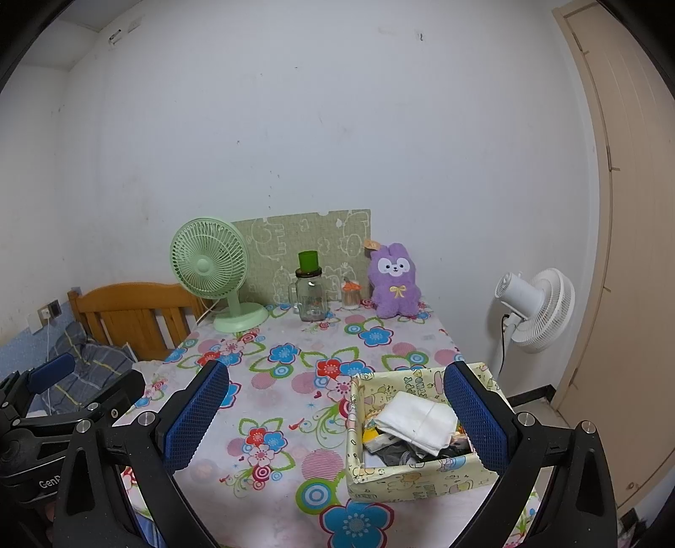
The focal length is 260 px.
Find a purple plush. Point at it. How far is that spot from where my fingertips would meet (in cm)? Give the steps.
Where the fingertips would meet: at (337, 360), depth ≈ 12.9 cm
Purple plush: at (397, 294), depth ≈ 68.2 cm
Ahead = object depth − fingertip depth = 68.2 − 12.9 = 55.3 cm
Right of the fingertips ≈ 16.4 cm
Down from the fingertips ≈ -2.3 cm
Total distance = √(ahead² + right² + down²) = √(55.3² + 16.4² + (-2.3)²) = 57.7 cm
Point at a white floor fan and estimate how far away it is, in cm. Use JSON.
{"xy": [542, 303], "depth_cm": 61.4}
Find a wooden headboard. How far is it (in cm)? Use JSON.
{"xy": [125, 307], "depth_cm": 83.4}
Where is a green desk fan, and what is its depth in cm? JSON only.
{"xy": [209, 256], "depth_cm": 56.6}
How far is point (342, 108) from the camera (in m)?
0.636
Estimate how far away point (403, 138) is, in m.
0.666
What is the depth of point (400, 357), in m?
0.523
